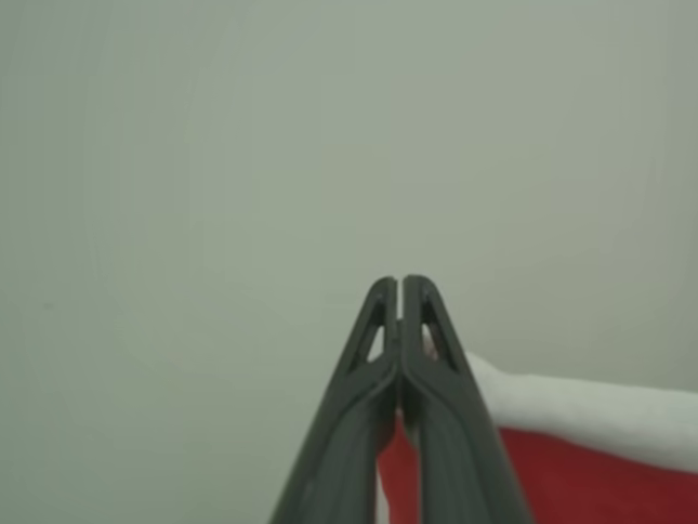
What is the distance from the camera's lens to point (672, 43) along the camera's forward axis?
1.493 ft

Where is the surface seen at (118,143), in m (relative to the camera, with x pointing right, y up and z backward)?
(-0.169, 0.087, -0.395)

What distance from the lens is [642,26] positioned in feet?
1.481

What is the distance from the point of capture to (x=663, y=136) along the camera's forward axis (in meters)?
0.472

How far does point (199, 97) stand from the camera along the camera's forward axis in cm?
40.1

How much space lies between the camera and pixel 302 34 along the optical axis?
0.403m

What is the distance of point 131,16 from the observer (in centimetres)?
38.1

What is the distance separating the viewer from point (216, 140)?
40.5cm

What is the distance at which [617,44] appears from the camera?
45.3cm

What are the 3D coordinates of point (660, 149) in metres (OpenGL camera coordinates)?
(0.291, 0.105, -0.475)

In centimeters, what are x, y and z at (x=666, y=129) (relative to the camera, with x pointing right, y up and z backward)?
(29.5, 12.4, -47.1)

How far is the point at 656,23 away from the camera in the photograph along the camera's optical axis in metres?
0.451
